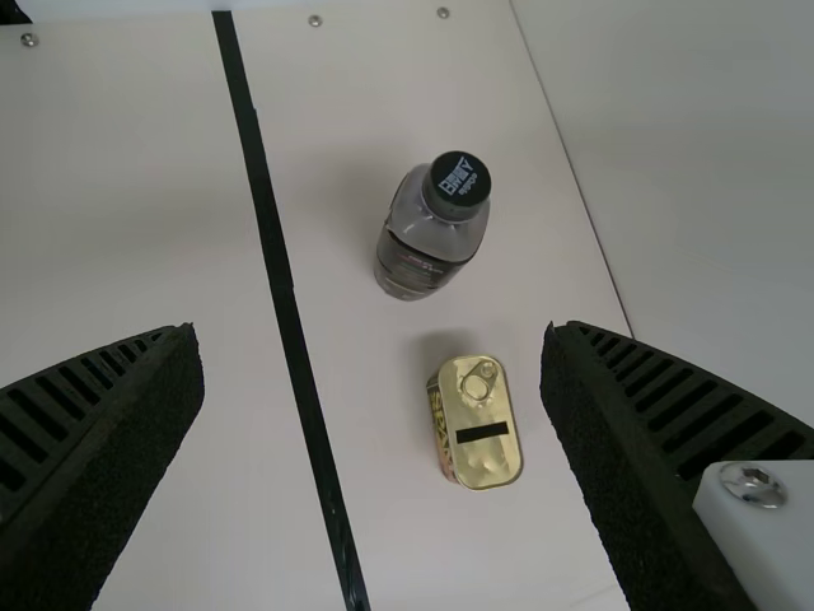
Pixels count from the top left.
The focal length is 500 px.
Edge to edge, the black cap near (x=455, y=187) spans 3.8 cm.
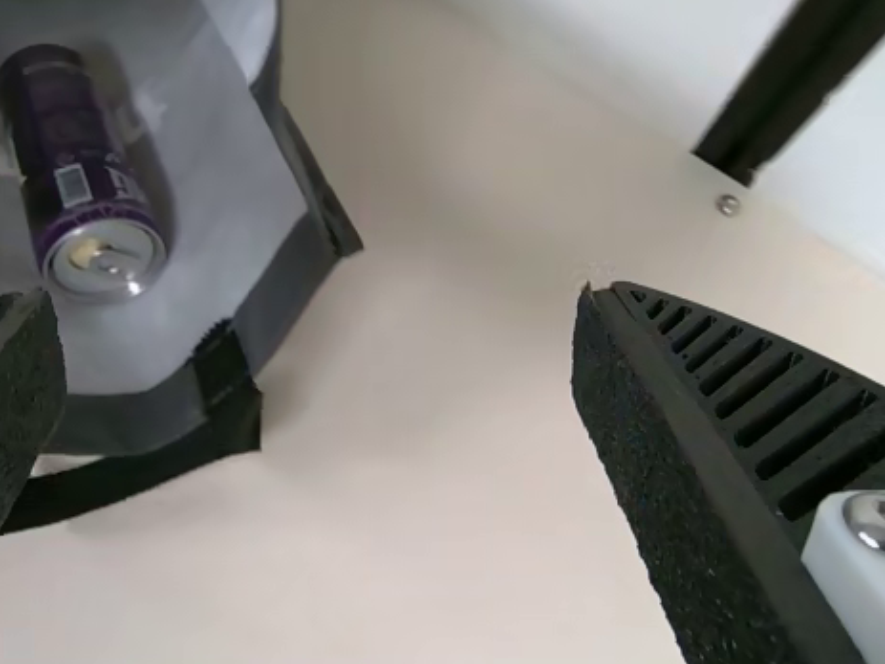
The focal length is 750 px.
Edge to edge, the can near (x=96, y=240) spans 5.3 cm.
